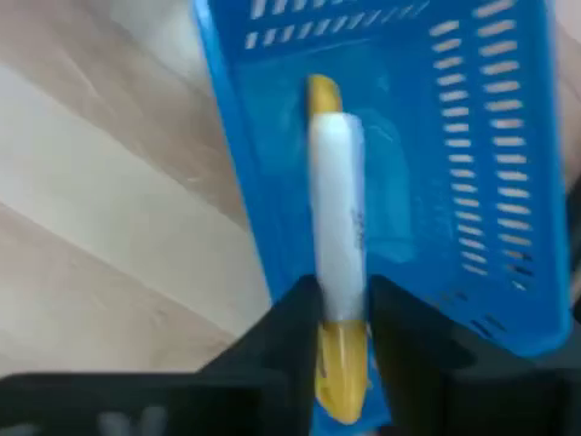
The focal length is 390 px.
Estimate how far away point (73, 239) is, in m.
0.158
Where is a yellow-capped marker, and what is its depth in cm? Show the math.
Pixel: (334, 126)
Edge pixels: (315, 249), (362, 248)
Size in pixels = sqrt((362 - 315)**2 + (249 - 248)**2) = 47 px
True size ~ 1.2 cm
Distance = focal length * true size / size in pixels = 390 * 1.2 / 47 = 10.0 cm
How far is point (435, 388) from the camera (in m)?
0.063
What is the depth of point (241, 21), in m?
0.129
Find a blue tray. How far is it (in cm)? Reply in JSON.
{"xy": [439, 68], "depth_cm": 16.8}
